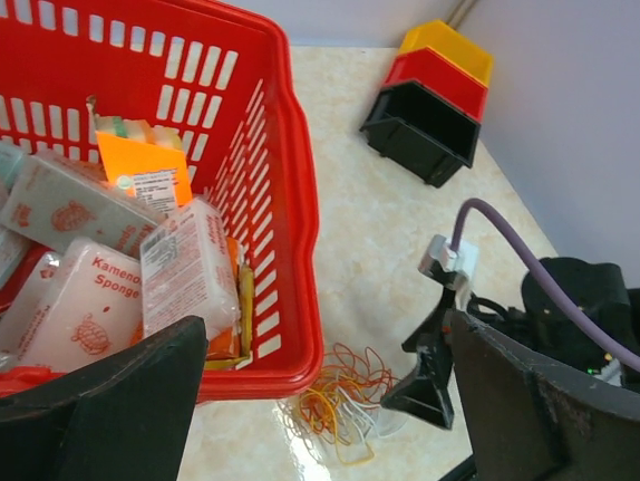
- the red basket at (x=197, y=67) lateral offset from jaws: 11 cm left
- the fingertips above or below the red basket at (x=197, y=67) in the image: below
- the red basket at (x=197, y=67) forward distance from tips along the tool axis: 30 cm
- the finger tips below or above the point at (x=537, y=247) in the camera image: below
